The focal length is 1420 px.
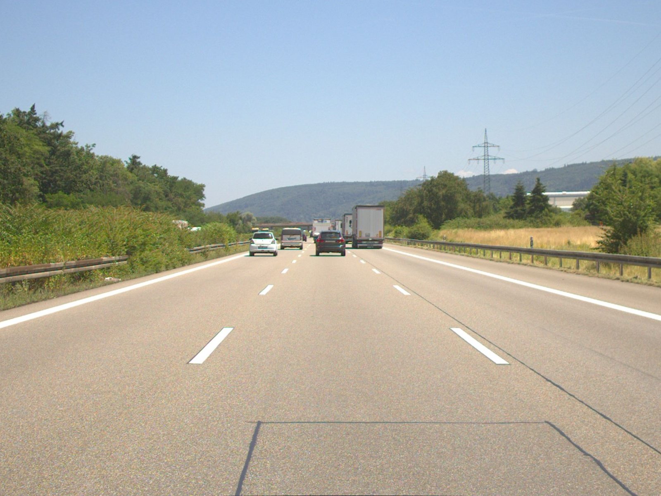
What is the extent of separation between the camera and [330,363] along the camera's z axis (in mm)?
16171

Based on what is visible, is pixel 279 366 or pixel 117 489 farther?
pixel 279 366

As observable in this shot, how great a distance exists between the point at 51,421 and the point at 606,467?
4509 mm

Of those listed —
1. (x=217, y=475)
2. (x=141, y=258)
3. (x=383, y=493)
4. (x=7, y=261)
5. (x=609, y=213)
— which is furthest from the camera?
(x=609, y=213)

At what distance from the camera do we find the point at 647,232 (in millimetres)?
61615

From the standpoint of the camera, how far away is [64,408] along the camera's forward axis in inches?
475

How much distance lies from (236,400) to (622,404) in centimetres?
345

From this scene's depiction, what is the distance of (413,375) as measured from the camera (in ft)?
49.6

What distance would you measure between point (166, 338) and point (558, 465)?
11.0 meters

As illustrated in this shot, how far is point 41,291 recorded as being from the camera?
100ft

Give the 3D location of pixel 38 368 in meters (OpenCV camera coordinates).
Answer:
(-3.20, 1.31, 15.52)

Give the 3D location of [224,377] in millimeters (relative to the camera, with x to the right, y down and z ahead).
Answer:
(-1096, 1333, 14714)

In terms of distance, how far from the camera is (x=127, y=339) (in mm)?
19535

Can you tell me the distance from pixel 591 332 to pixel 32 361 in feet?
28.3

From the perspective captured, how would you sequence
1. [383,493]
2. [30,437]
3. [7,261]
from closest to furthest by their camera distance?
[383,493] < [30,437] < [7,261]

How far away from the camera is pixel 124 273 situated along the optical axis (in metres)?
42.5

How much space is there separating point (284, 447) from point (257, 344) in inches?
356

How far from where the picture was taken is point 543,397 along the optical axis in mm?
13168

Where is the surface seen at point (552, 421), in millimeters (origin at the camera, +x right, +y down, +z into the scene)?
(1792, 1388, 11402)

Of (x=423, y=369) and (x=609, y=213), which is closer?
(x=423, y=369)

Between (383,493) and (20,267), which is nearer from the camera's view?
(383,493)

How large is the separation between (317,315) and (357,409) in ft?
42.9

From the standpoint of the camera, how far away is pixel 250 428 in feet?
35.9
